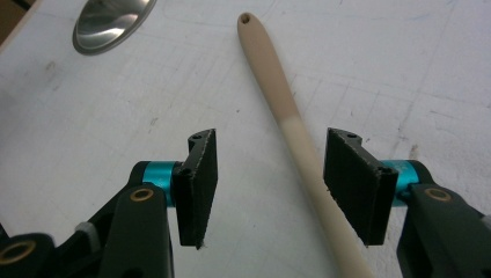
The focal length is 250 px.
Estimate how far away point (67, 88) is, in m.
0.305
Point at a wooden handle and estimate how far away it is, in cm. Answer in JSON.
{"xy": [261, 56], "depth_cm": 18.7}
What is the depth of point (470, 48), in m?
0.151
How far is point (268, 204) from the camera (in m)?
0.161
